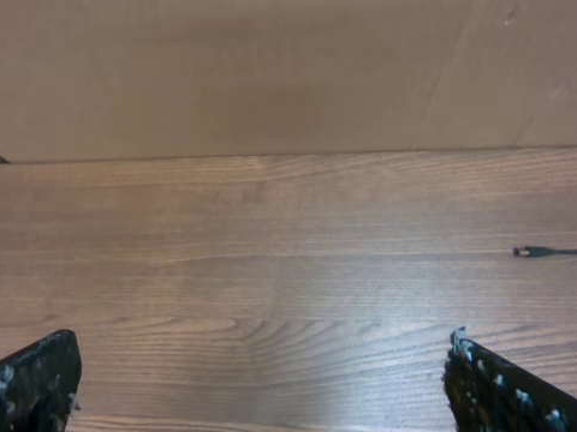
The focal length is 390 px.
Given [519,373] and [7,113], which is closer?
[519,373]

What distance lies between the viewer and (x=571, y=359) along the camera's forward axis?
0.476 metres

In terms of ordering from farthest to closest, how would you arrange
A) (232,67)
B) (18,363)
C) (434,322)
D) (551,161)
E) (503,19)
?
(551,161) > (434,322) > (232,67) > (503,19) > (18,363)

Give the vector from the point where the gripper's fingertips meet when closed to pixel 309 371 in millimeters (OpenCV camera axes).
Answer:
(32, 160, 393)

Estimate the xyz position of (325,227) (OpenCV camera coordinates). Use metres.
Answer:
(0.052, 0.016, 0.565)

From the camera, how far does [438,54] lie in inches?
17.31

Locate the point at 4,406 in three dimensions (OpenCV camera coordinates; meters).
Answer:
(-0.051, 0.034, 0.066)

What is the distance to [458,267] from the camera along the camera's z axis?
1.737ft

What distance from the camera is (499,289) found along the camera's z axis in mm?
514

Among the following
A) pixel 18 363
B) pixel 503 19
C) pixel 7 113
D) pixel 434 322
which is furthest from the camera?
pixel 7 113

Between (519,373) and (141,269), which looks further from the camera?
(141,269)

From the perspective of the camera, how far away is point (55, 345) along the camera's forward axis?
82 millimetres

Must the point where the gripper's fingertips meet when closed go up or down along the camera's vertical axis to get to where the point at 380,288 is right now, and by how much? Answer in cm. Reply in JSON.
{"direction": "down", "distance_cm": 6.2}

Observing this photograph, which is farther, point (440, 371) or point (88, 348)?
point (88, 348)

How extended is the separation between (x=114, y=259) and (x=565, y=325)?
1.984ft

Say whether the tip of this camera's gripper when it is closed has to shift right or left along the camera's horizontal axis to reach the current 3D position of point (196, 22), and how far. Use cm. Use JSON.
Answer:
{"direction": "left", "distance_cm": 9.0}

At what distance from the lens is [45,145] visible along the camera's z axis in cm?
60.6

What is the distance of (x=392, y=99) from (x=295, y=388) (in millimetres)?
383

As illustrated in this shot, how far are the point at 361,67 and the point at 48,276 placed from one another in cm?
52.4

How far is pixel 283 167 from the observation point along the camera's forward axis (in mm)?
610

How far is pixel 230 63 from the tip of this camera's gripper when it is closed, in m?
0.421

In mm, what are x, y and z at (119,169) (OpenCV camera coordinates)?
(-278, -76, 629)

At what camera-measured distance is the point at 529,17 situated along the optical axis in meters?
0.398

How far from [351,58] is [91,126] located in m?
0.381

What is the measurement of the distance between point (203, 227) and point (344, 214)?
0.681 feet

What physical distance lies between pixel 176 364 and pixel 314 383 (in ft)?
0.588

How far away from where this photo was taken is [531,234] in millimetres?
541
